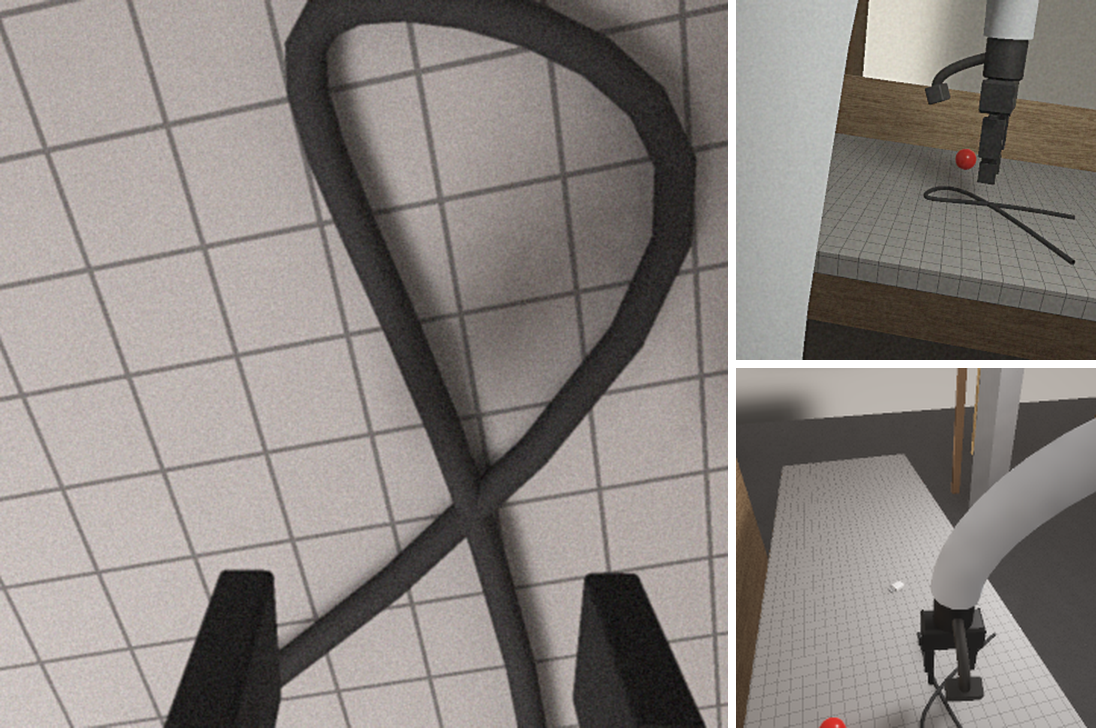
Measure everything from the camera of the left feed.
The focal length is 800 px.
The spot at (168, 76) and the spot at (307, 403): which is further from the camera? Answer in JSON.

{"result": "spot at (307, 403)"}

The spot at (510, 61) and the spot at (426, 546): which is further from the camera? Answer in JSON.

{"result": "spot at (426, 546)"}

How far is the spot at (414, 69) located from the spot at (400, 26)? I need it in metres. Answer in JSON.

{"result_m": 0.007}

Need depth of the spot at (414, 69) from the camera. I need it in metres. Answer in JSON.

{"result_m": 0.130}

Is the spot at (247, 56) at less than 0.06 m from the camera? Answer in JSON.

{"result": false}

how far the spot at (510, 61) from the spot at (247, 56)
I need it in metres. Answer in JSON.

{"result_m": 0.042}

